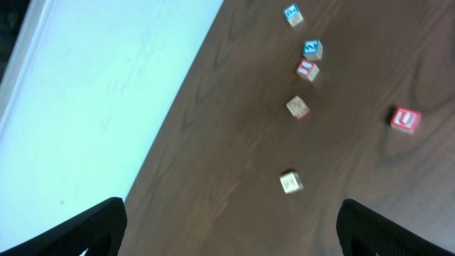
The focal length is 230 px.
If the image were flipped top-to-bottom, would the cube at [299, 109] lie to the left or right of the block at [407, 117]? Left.
Would a rule saying the gripper must be to the left of the block at [407, 117], in the camera's view, be satisfied? Yes.
